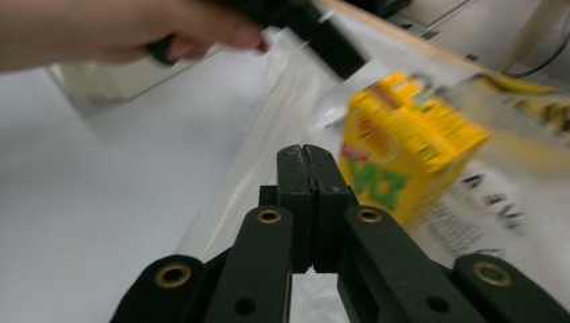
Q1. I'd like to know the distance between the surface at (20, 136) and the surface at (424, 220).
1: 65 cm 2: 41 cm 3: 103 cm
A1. 2

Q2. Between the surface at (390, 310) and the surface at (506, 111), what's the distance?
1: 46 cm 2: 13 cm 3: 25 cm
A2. 3

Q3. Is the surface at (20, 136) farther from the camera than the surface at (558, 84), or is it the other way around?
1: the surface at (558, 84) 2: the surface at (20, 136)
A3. 1

